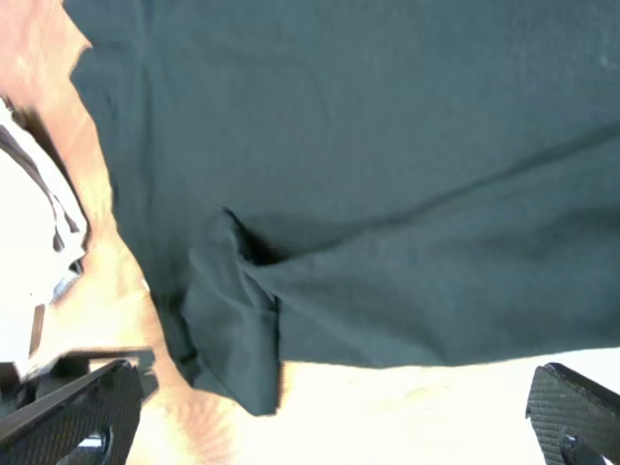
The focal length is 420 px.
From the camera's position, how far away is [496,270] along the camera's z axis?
0.249m

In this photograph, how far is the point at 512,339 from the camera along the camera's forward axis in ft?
0.831

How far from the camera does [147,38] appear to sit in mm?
412

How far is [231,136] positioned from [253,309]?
154 mm

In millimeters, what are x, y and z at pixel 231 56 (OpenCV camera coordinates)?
(-64, -145, 347)

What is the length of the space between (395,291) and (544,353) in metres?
0.101

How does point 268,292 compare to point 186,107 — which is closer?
point 268,292

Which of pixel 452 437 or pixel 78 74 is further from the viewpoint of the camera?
pixel 78 74

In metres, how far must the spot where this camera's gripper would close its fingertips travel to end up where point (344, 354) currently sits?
0.259

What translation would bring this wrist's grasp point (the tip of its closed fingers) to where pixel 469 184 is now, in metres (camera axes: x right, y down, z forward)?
(0.091, -0.064, 0.152)

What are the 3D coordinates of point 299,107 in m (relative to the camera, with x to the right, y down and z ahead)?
(-0.008, -0.094, 0.316)

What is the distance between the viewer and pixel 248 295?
0.376m

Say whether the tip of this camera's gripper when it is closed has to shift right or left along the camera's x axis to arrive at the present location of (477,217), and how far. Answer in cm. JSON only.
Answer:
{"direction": "right", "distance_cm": 9.7}

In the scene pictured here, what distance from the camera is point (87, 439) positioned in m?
0.080

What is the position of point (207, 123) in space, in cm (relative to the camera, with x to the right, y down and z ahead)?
(-9.3, -9.9, 38.7)

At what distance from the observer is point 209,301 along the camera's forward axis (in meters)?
0.439

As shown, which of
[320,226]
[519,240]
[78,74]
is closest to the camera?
[519,240]

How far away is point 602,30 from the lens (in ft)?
0.620

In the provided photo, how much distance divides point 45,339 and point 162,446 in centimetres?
39.1

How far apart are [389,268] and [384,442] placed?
0.158 m

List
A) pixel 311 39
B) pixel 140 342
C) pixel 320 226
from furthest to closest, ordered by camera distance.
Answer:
pixel 140 342
pixel 320 226
pixel 311 39

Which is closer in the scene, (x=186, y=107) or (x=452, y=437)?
(x=452, y=437)

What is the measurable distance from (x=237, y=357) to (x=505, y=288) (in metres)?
0.262

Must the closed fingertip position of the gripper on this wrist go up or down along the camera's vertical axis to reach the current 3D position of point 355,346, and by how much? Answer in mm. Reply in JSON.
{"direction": "down", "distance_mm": 55}

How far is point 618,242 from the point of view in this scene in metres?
0.205

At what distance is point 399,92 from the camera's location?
10.31 inches

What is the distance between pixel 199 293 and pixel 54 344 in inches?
21.89
